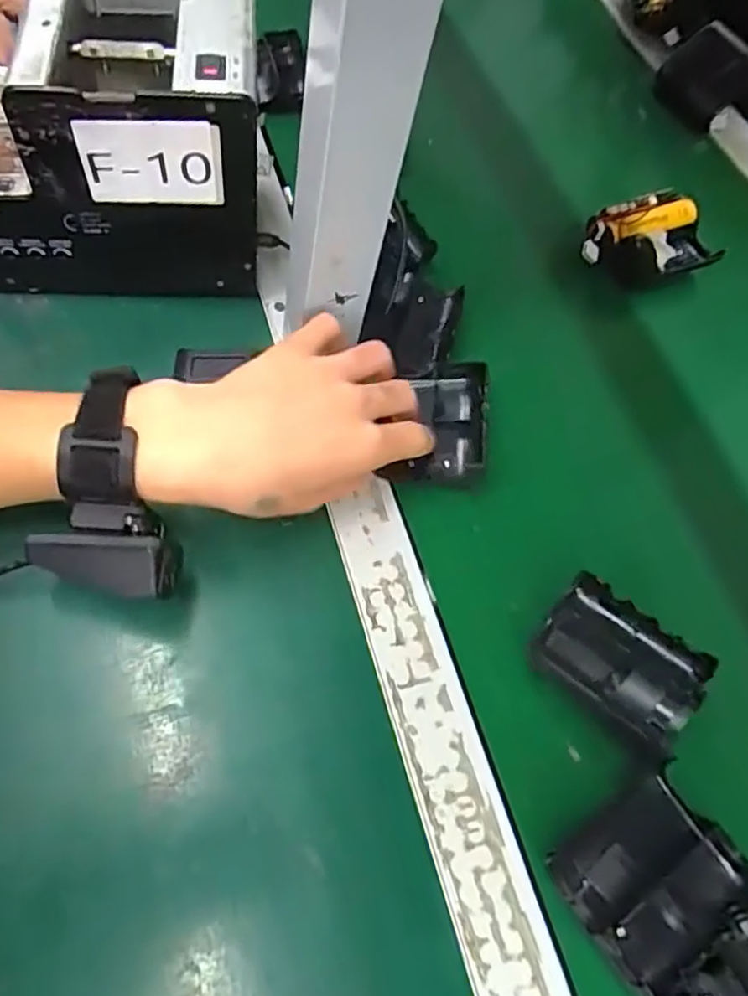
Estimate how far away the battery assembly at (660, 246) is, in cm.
49.3
